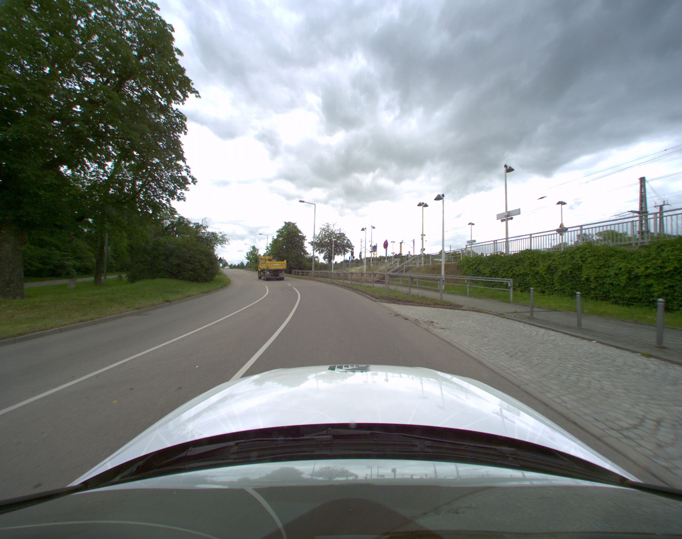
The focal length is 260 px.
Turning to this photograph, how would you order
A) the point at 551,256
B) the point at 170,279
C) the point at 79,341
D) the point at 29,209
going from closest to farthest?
the point at 79,341 < the point at 29,209 < the point at 551,256 < the point at 170,279

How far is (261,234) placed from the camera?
6755 centimetres

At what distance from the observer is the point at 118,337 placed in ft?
21.1

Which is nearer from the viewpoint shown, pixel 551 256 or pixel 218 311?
pixel 218 311

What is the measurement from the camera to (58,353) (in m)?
5.21

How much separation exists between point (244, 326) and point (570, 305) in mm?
12001

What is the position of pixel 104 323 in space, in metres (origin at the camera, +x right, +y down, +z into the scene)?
(-7.99, 1.81, 8.44)

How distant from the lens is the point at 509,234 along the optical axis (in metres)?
16.2

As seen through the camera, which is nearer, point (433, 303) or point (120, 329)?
point (120, 329)

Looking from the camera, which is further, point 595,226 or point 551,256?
point 551,256

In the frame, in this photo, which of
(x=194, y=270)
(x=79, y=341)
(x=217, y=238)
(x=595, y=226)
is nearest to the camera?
(x=79, y=341)

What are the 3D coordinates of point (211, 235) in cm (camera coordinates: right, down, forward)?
(-2804, -669, 5324)

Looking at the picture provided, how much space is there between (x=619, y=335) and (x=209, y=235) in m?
57.6

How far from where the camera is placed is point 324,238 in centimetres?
4115

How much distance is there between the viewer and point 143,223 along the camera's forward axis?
1529 cm

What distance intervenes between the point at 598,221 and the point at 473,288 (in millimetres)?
6272

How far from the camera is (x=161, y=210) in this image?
15.8 meters

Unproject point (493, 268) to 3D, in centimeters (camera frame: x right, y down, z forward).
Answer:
(908, 0, 1571)

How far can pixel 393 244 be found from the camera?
65.7 metres

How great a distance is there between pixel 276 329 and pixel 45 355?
14.7 ft

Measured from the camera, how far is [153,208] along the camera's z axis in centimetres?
1515

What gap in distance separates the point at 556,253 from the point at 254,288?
20.9 m

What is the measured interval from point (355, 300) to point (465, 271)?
918cm
